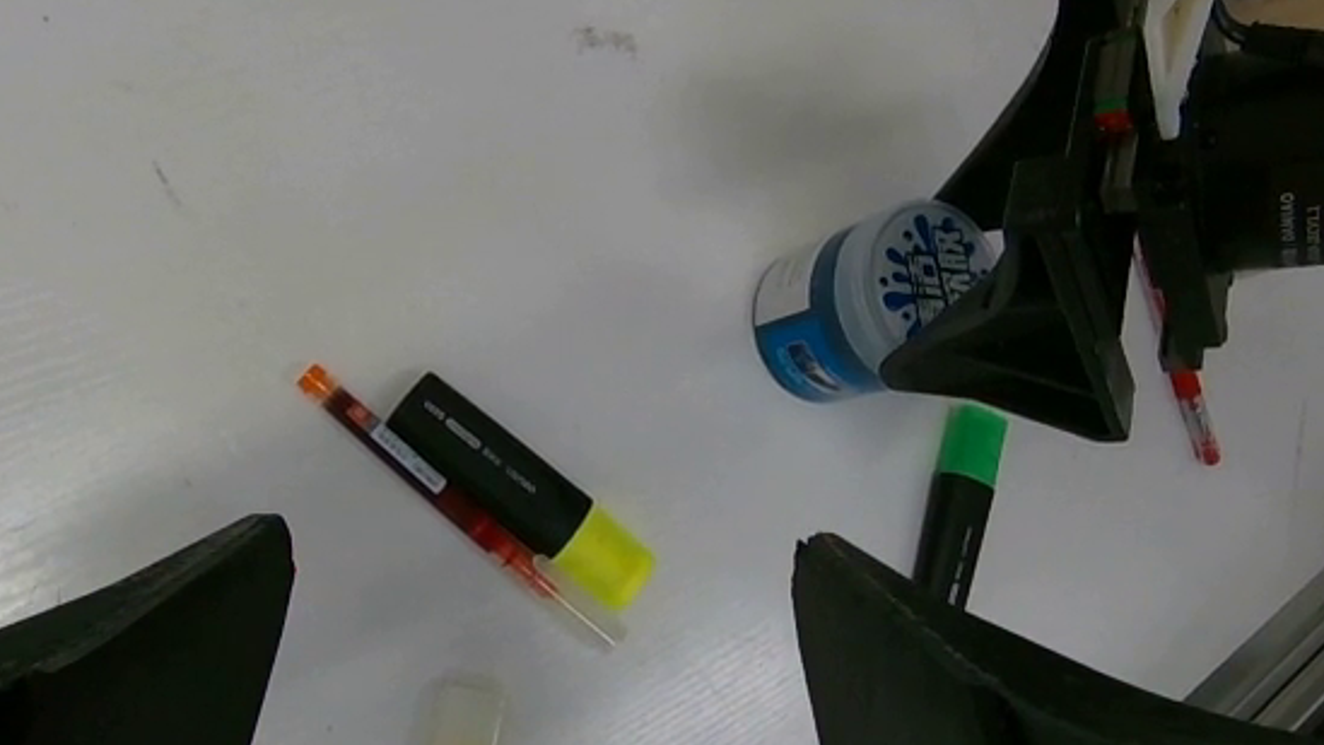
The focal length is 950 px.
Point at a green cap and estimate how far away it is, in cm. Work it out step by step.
Location: (973, 430)
Opposite edges: (942, 437), (1001, 450)
Apparent size = sqrt((1001 - 942)^2 + (450 - 437)^2) = 60 px
Actual size: about 2.5 cm
Distance = focal length * actual size / apparent size = 950 * 2.5 / 60 = 39.6 cm
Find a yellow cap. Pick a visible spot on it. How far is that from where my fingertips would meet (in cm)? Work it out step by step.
Where the fingertips would meet: pixel (535, 546), depth: about 14.9 cm
Yellow cap: pixel (604, 558), depth: about 32.9 cm
Ahead = object depth - fingertip depth = 32.9 - 14.9 = 18.0 cm
Right of the fingertips: about 1.6 cm
Down from the fingertips: about 2.4 cm
Total distance = sqrt(ahead^2 + right^2 + down^2) = sqrt(18.0^2 + 1.6^2 + 2.4^2) = 18.2 cm
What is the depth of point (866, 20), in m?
0.425
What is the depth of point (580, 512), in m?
0.327
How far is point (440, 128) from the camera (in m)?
0.336
